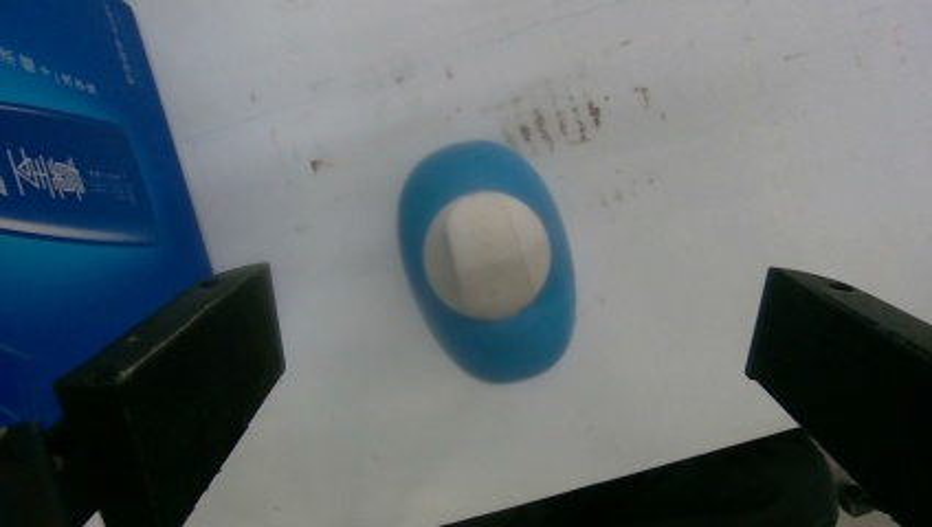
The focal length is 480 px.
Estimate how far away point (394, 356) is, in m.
0.314
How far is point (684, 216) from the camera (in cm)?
30.5
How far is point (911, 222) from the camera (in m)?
0.304
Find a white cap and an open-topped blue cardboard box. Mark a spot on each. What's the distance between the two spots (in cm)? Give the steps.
White cap: pixel (489, 258), depth ~ 11.5 cm
Open-topped blue cardboard box: pixel (75, 198), depth ~ 21.2 cm
Gap across the image ~ 18.2 cm
Depth gap = 21.2 - 11.5 = 9.7 cm
Total distance = sqrt(gap across the image**2 + depth gap**2) = sqrt(18.2**2 + 9.7**2) = 20.6 cm
